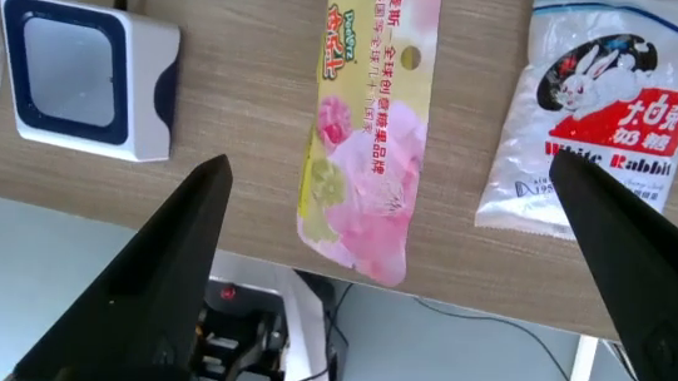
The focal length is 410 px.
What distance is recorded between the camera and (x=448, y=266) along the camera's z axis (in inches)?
13.70

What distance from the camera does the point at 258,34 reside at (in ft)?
1.068

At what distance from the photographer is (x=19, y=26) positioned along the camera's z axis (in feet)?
0.927

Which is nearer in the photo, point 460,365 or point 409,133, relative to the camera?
point 409,133

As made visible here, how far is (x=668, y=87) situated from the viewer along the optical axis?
0.838 feet

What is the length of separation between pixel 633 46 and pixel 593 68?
2.6cm

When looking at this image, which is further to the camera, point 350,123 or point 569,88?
point 569,88

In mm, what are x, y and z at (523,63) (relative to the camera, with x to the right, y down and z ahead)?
(139, -96, 302)

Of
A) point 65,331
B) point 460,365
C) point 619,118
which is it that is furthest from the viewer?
point 460,365

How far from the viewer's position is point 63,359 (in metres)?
0.066

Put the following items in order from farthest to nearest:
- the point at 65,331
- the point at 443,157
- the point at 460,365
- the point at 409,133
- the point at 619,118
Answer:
the point at 460,365 > the point at 443,157 > the point at 619,118 > the point at 409,133 > the point at 65,331

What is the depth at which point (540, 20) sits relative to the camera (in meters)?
0.272

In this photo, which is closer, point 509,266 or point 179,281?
point 179,281

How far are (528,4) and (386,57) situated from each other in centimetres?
21.5

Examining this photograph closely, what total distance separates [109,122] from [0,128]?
15.9 centimetres

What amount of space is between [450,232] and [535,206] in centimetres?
7.1

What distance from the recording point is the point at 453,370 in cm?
116.9

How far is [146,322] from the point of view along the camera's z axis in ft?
0.243

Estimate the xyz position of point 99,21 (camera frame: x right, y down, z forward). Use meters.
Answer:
(-0.157, -0.111, 0.273)

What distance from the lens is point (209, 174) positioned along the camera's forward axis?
0.113m

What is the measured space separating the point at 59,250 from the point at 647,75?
4.667ft

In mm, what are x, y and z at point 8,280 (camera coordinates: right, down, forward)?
(-996, 271, 1274)

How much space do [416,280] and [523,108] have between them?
166 mm
